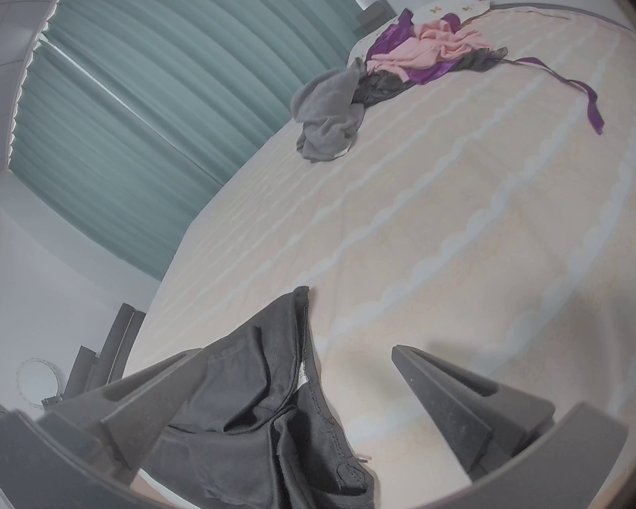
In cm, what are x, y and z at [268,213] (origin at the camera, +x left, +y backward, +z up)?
(9.8, -39.8, 8.3)

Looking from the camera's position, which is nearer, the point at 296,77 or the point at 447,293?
the point at 447,293

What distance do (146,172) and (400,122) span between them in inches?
75.92

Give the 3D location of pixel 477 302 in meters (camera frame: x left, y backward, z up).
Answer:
(-0.100, -0.110, -0.030)

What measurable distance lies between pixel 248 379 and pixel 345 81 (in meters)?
0.511

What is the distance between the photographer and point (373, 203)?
0.719 ft

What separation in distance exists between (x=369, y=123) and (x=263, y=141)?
131.8cm

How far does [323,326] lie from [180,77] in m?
1.746

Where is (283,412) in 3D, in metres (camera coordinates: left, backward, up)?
(0.023, -0.132, -0.121)

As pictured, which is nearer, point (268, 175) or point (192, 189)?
point (268, 175)

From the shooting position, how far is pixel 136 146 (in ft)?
3.686

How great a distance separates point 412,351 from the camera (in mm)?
84

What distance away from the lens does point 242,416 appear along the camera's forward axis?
137 millimetres

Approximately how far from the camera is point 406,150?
0.231m

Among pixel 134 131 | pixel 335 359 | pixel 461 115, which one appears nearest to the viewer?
pixel 335 359

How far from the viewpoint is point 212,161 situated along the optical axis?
54.89 inches

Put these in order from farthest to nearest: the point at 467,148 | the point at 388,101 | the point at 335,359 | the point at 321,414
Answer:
the point at 388,101 → the point at 467,148 → the point at 335,359 → the point at 321,414

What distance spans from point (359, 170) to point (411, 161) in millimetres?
78

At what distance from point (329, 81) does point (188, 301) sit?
58.3cm

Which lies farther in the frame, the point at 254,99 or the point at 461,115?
the point at 254,99

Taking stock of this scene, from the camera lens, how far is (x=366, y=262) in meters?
0.184

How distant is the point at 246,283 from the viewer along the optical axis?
0.299 metres

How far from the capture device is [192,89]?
3.296ft
